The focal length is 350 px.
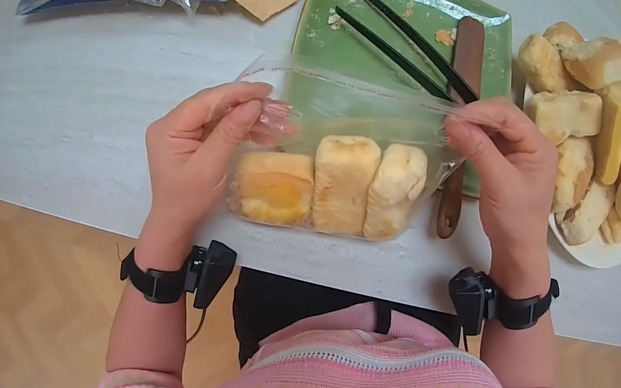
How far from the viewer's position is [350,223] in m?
0.309

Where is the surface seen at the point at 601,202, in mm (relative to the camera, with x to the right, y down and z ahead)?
(337, -7, 305)

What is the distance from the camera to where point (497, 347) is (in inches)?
11.20

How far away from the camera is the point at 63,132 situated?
33.5 cm

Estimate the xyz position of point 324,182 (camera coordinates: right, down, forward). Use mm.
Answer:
(11, -9, 276)

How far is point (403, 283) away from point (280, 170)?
0.178m

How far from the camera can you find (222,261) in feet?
1.031

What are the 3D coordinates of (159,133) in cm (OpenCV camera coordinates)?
(-10.3, -4.5, 22.5)

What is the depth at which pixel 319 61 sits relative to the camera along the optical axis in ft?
1.084

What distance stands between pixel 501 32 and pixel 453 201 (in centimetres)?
22.1

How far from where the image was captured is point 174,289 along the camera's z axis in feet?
0.966

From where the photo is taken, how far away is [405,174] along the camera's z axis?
25.9 centimetres

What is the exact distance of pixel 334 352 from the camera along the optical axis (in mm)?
236

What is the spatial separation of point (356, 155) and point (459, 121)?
8.2 cm

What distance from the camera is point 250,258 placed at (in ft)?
1.113
